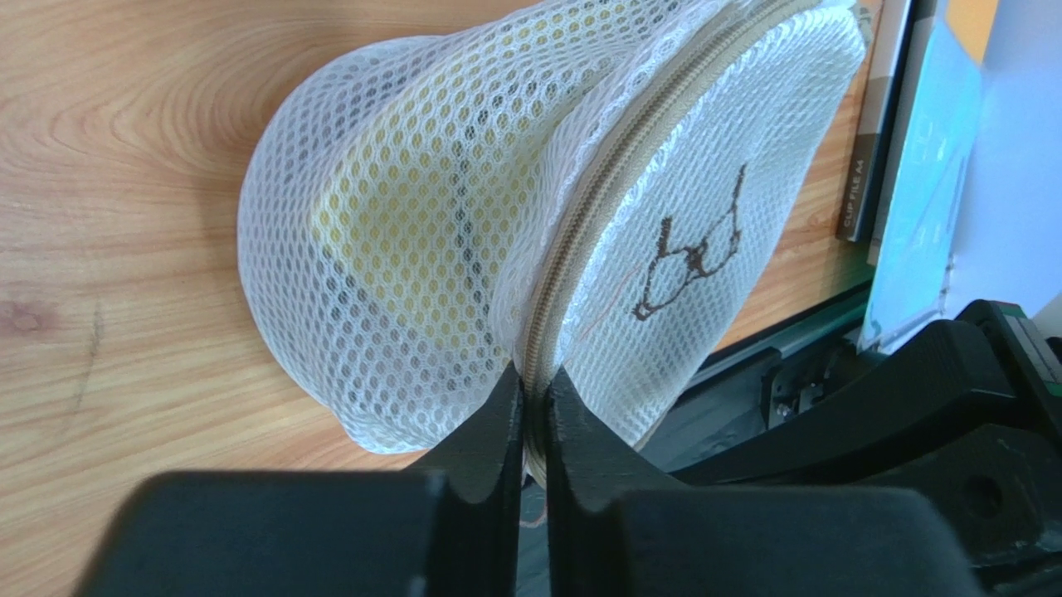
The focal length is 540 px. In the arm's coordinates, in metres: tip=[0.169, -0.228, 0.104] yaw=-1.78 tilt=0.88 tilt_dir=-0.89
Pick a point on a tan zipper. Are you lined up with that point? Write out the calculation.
Tan zipper: pixel (724, 38)
Spot straight below the gripper: (397, 304)
Gap right in the picture ≈ 0.013 m
Gap up in the picture ≈ 0.079 m
Picture right, in the arm's axes = (cos(yaw), sin(yaw)) = (cos(-1.78), sin(-1.78)) = (-0.208, -0.978)
Picture up, in the arm's axes = (-sin(yaw), cos(yaw)) = (0.978, -0.208)
Move = gap right × picture right + gap up × picture up = 0.013 × (-0.208, -0.978) + 0.079 × (0.978, -0.208) = (0.075, -0.029) m
Target = tip + move = (0.169, -0.228) + (0.075, -0.029) = (0.244, -0.257) m
Length of the move = √(0.075² + (-0.029)²) = 0.080 m
Lined up (within 0.02 m)? 0.080 ≥ 0.02, so no
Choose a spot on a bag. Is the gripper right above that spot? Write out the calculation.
Bag: pixel (525, 175)
Spot straight below the gripper: (397, 304)
Gap right in the picture ≈ -0.008 m (as if seen from straight overhead; perspective puts the point's pixel right of the landing spot)
Gap up in the picture ≈ 0.052 m
Picture right, in the arm's axes = (cos(yaw), sin(yaw)) = (cos(-1.78), sin(-1.78)) = (-0.208, -0.978)
Picture up, in the arm's axes = (-sin(yaw), cos(yaw)) = (0.978, -0.208)
Move = gap right × picture right + gap up × picture up = -0.008 × (-0.208, -0.978) + 0.052 × (0.978, -0.208) = (0.053, -0.003) m
Target = tip + move = (0.169, -0.228) + (0.053, -0.003) = (0.222, -0.231) m
Length of the move = √(0.053² + (-0.003)²) = 0.053 m
Lined up (within 0.02 m)? 0.053 ≥ 0.02, so no
